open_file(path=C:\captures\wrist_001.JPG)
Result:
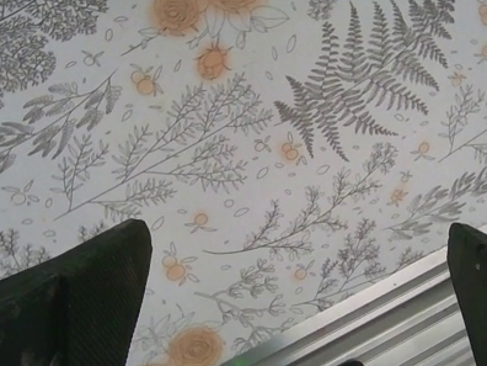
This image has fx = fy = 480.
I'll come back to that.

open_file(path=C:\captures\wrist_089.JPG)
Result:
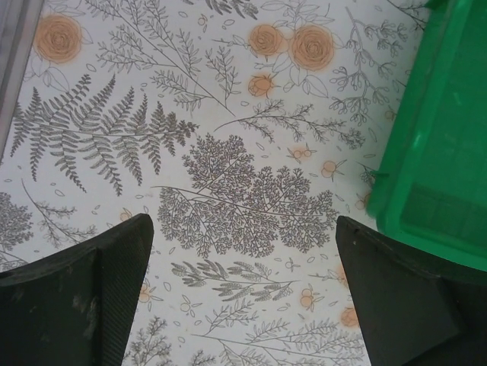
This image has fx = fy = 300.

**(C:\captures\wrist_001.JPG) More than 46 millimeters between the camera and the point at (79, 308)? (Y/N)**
Y

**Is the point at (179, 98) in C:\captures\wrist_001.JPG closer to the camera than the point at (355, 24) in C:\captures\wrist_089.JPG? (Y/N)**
N

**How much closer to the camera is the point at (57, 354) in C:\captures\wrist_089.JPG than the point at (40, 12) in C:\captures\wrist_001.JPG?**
223 millimeters

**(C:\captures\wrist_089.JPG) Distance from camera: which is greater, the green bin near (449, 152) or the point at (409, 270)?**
the green bin near (449, 152)

